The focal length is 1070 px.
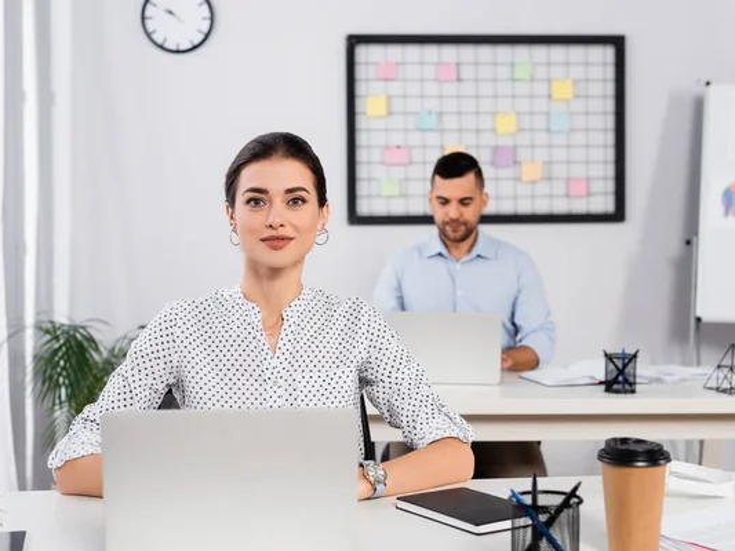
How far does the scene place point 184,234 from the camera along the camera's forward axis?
13.4 feet

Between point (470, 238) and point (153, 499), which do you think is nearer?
point (153, 499)

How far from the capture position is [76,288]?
4034mm

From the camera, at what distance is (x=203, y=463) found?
4.09 ft

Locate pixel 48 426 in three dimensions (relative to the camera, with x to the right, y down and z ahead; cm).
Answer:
(-114, 54, 384)

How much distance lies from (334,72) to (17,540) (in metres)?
2.91

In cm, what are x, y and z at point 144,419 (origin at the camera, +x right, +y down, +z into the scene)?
(-26, 17, 125)

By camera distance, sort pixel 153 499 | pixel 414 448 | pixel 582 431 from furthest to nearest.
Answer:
pixel 582 431 > pixel 414 448 > pixel 153 499

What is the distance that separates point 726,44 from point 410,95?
1266 millimetres

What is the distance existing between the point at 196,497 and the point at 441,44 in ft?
10.3

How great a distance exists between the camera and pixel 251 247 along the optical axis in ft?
5.66

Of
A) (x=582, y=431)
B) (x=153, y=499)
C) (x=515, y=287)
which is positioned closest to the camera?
(x=153, y=499)

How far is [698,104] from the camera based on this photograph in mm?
4191

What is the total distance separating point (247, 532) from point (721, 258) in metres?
3.09

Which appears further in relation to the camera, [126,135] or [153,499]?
[126,135]

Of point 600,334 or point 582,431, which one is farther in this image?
point 600,334

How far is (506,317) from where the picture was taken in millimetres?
3757

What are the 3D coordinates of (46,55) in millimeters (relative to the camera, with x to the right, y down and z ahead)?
(-1178, -807, 3945)

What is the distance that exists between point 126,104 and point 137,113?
53mm

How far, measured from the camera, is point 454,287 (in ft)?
12.5

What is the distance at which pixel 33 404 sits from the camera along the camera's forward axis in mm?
3912

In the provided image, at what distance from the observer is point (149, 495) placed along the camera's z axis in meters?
1.27

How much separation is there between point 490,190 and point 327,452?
118 inches
